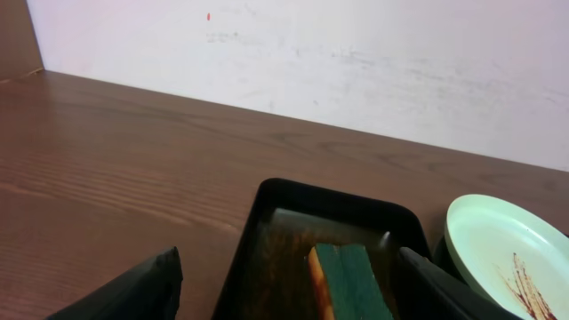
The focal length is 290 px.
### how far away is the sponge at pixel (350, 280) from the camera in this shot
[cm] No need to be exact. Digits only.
25

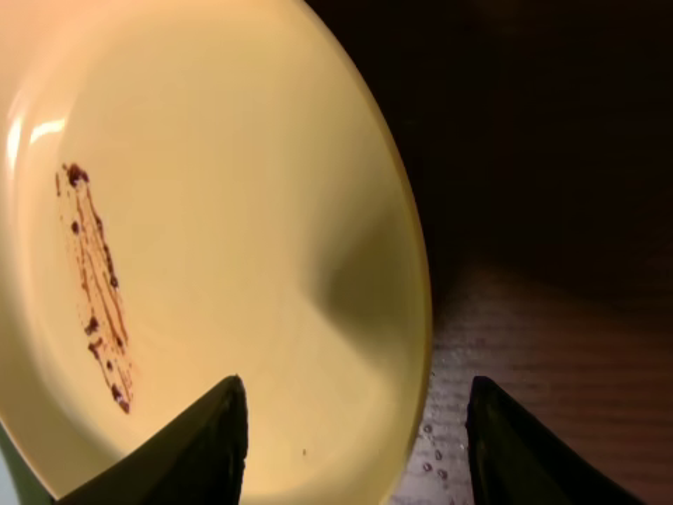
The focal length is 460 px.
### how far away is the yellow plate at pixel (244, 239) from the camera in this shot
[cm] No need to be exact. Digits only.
13

